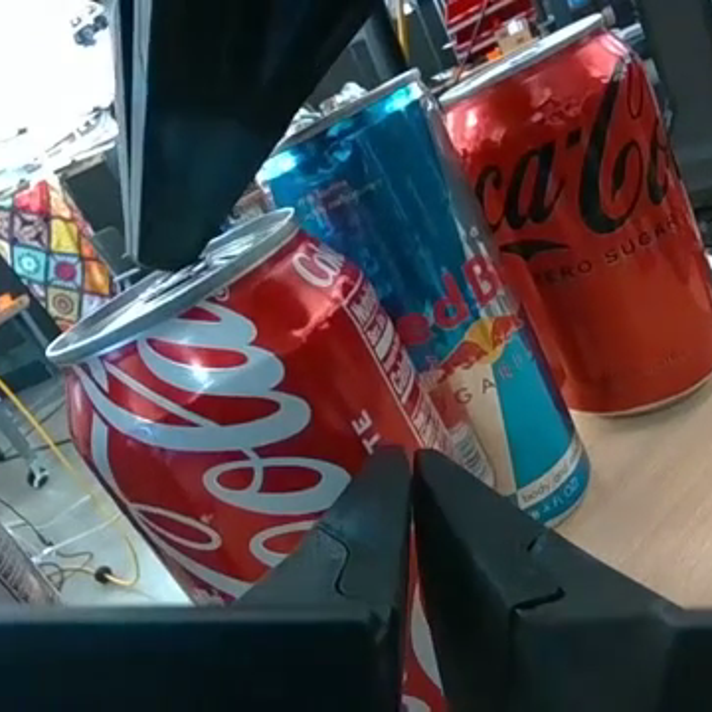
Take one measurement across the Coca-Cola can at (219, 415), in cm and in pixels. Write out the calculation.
Real size: about 5.6 cm
Edge pixels: (113, 490), (378, 306)
Size in the image = sqrt((378 - 113)^2 + (490 - 306)^2) = 323 px
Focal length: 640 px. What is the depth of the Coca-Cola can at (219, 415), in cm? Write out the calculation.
Depth = focal length * real size / size in the image = 640 * 5.6 / 323 = 11.1 cm
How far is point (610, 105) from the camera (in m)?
0.178
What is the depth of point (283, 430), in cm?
10.5
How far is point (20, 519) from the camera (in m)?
3.344
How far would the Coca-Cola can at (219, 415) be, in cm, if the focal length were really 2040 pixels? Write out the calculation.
Depth = focal length * real size / size in the image = 2040 * 5.6 / 323 = 35.4 cm
